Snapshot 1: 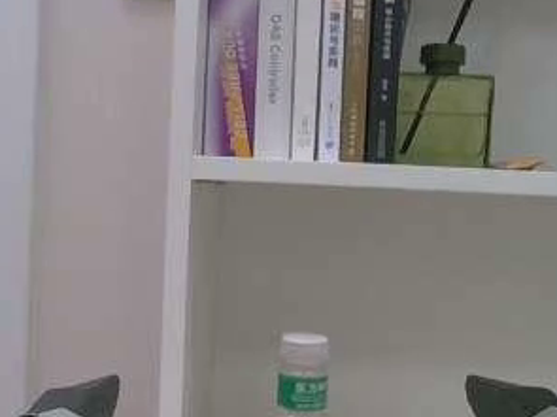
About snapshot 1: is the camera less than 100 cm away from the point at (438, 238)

yes

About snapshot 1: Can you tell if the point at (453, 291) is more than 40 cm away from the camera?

yes

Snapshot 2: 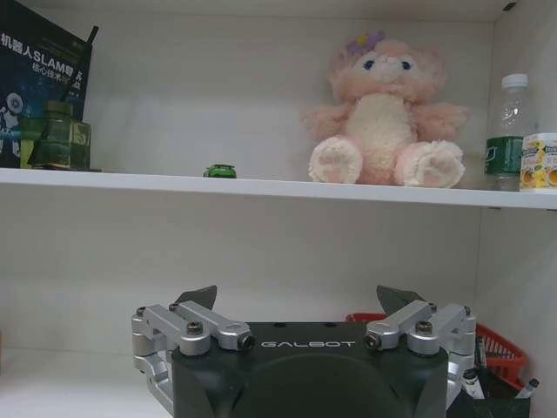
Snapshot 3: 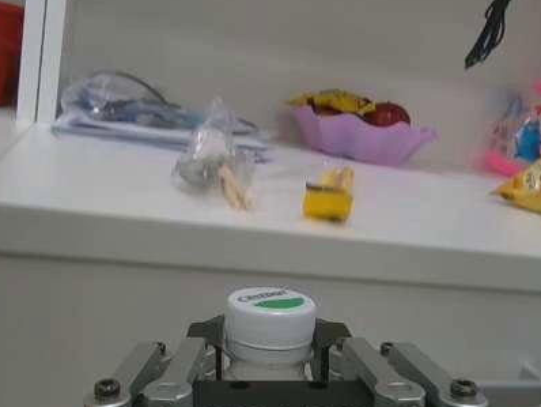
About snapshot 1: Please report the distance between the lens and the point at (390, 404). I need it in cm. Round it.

around 81 cm

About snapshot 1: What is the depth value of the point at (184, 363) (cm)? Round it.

around 58 cm

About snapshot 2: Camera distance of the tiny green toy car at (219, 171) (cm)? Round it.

around 47 cm

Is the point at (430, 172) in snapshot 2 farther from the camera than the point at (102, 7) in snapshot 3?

no

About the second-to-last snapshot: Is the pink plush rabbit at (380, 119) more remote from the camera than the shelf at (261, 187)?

yes

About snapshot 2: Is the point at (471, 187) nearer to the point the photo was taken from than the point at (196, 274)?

yes

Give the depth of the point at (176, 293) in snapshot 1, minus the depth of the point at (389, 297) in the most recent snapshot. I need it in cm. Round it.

23 cm

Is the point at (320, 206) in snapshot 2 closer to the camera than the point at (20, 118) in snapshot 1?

yes

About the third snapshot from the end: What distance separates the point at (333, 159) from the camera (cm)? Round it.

around 62 cm

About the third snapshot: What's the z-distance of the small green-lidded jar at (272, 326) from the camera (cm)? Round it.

around 18 cm

